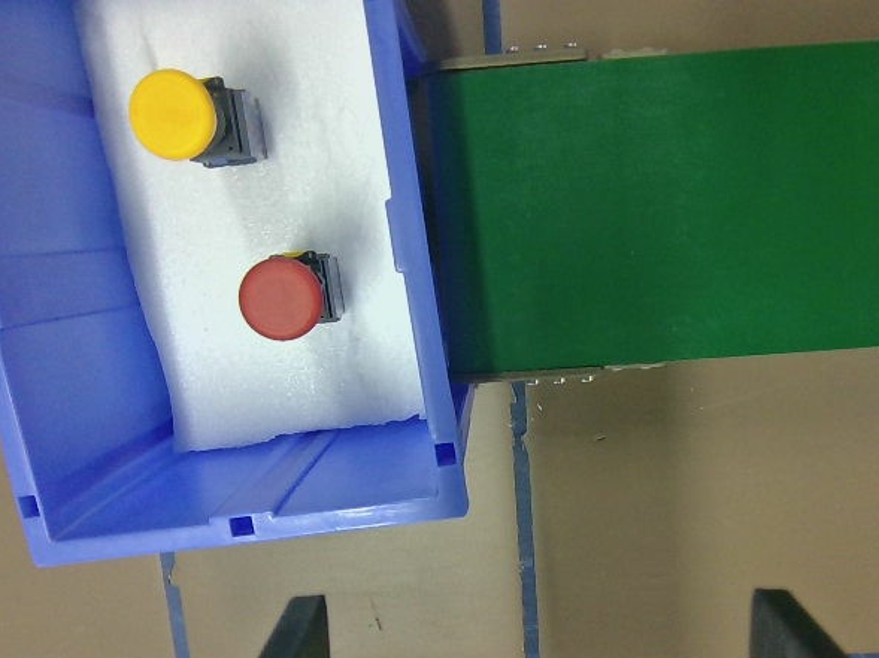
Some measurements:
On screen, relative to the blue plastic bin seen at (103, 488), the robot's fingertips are lower.
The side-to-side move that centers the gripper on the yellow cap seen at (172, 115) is 0.15 m to the left.
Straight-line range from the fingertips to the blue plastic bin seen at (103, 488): 0.28 m.
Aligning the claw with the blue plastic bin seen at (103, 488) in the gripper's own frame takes 0.20 m to the left and 0.03 m down.
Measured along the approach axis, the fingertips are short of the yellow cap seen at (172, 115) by 0.16 m.
